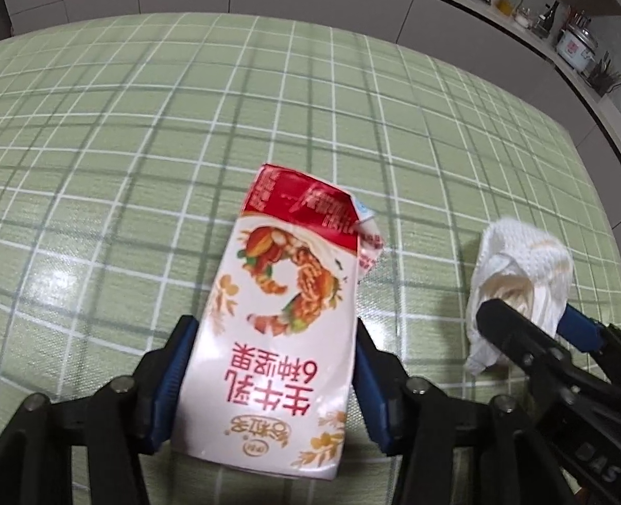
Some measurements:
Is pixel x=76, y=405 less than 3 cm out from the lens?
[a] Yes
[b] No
[b] No
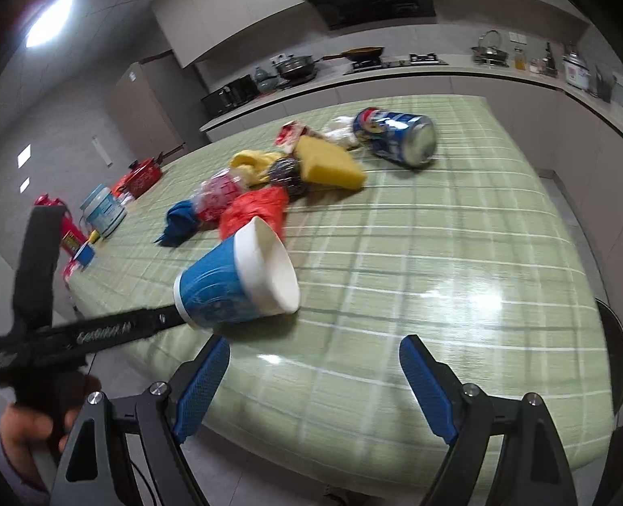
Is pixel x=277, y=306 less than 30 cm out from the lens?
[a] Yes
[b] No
[a] Yes
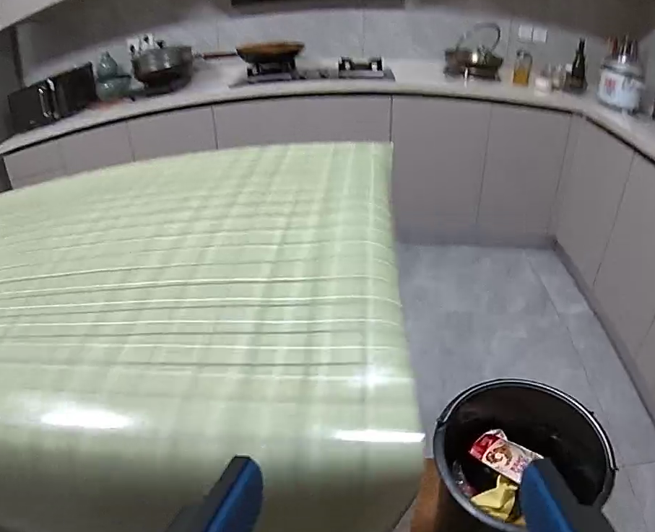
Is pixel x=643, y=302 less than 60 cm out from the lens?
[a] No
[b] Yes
[a] No
